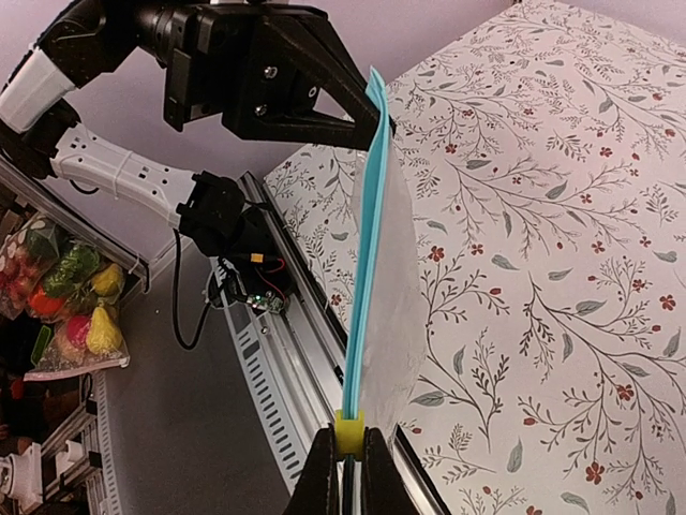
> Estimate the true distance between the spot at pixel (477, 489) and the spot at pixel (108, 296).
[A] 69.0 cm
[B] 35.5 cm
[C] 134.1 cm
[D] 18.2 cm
A
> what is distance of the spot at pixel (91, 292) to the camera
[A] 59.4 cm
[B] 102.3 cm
A
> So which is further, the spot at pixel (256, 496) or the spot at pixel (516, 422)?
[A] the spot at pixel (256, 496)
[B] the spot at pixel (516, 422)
A
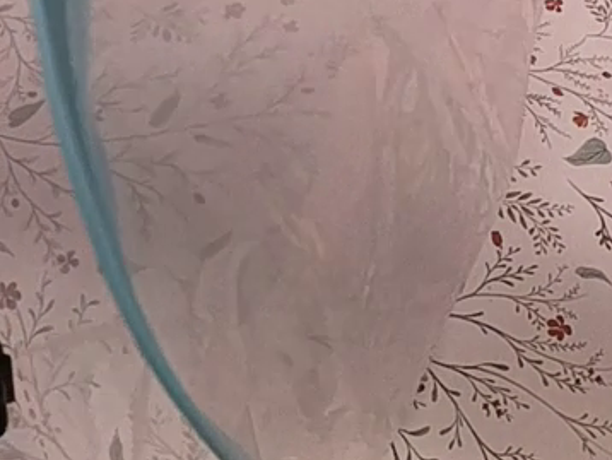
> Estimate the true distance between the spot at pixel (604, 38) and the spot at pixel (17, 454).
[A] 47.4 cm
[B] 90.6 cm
A
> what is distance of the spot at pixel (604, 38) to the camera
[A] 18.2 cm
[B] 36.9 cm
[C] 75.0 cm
B
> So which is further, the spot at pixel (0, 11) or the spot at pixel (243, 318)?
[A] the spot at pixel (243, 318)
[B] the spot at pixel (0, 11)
B
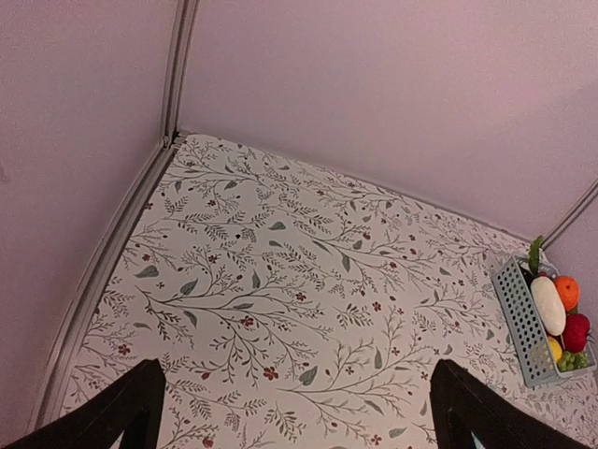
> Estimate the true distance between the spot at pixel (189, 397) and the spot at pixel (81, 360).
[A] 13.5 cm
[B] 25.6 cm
A
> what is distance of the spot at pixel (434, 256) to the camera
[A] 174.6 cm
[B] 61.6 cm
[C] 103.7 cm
B
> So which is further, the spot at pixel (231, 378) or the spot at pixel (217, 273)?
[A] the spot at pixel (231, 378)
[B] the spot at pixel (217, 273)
B
